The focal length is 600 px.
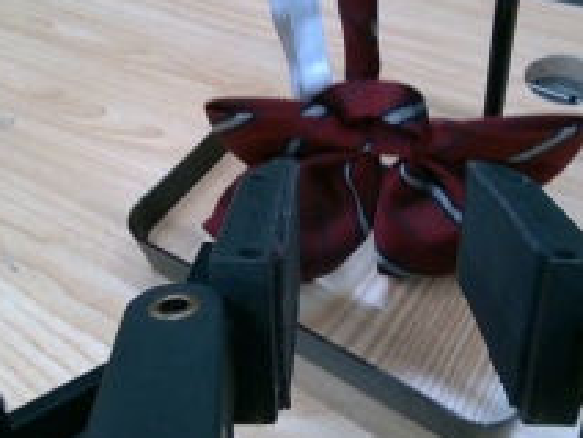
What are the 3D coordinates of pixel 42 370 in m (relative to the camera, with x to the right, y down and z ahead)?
(-0.113, 0.069, 0.284)

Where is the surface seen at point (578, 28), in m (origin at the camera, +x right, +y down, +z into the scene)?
(0.196, -0.129, 0.388)

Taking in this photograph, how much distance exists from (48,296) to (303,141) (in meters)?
0.169

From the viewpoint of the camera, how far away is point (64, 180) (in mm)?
361

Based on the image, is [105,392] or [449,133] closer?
[105,392]

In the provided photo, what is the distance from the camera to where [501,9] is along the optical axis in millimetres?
190

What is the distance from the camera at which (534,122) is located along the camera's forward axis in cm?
18.5

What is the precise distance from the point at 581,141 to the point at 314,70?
0.303 ft

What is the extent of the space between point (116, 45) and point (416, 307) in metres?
0.306

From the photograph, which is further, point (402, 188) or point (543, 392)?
point (402, 188)

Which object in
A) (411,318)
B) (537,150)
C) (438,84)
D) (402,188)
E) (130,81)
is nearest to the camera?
(537,150)

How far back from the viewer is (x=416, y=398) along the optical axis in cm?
22.3

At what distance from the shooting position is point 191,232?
1.020ft

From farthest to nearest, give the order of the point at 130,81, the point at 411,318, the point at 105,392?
the point at 130,81 → the point at 411,318 → the point at 105,392

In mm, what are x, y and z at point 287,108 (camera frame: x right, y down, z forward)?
(-1, -38, 206)

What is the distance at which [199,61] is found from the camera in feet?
1.370

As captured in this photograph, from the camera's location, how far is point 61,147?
0.381 meters

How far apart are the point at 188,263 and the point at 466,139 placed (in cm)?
13.6

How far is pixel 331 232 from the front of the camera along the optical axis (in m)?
0.251

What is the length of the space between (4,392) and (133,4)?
1.048 ft

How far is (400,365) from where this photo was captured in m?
0.251

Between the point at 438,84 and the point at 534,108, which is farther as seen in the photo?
the point at 438,84

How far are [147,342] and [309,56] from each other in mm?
156
